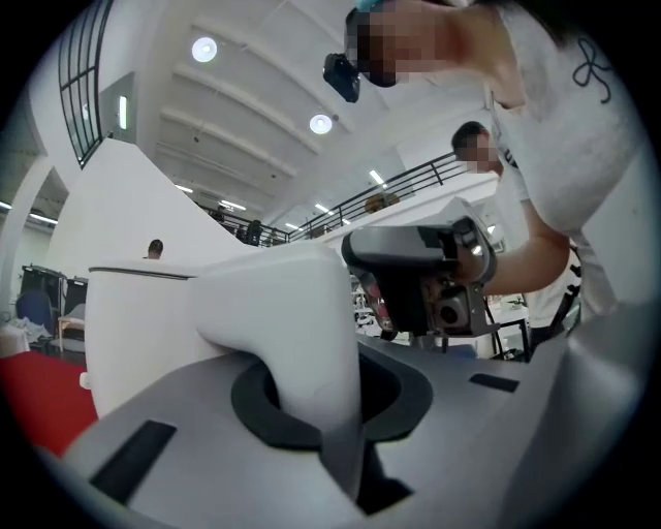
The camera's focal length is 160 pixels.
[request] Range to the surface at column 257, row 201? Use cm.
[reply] I'd estimate 627.6 cm.
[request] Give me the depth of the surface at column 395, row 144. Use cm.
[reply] Roughly 331.9 cm from the viewpoint.
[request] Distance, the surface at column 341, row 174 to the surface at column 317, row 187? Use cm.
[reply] 93.7 cm or so.
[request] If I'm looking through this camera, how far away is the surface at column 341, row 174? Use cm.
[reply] About 430.2 cm.
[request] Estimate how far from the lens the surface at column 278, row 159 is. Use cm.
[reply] It's 475.8 cm away.
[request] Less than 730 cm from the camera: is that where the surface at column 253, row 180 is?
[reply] Yes.
